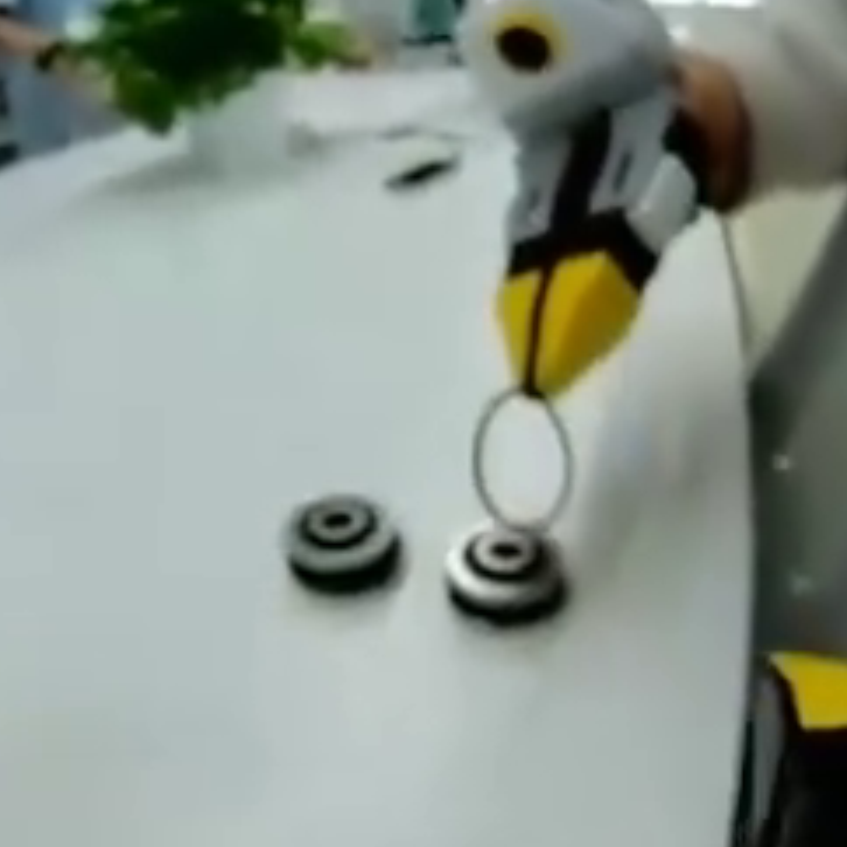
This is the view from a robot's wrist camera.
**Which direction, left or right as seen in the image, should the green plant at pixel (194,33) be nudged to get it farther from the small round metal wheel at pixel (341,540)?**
Left

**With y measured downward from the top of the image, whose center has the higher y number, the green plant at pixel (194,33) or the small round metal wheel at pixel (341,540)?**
The small round metal wheel

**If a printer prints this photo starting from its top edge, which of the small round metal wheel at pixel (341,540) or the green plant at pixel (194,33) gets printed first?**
The green plant

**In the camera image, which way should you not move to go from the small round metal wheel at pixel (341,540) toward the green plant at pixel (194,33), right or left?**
Right

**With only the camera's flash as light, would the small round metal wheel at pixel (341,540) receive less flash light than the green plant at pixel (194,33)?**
No

